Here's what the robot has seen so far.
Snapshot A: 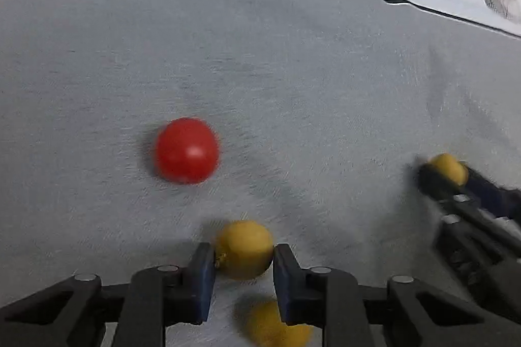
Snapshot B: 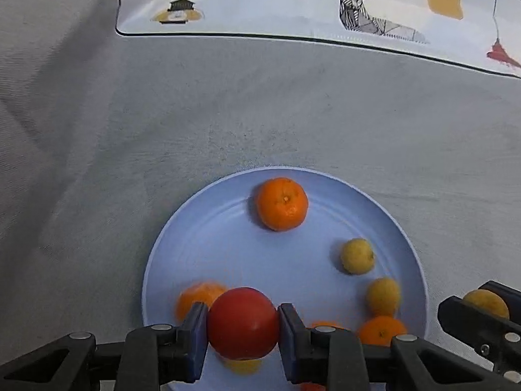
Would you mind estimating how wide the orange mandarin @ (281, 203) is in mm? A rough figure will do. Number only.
39
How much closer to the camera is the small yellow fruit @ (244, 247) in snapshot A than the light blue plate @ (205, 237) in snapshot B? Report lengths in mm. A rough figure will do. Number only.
125
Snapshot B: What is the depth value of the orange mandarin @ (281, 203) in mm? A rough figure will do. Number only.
263
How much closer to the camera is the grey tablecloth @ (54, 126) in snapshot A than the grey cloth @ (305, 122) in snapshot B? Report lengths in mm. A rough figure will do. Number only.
170
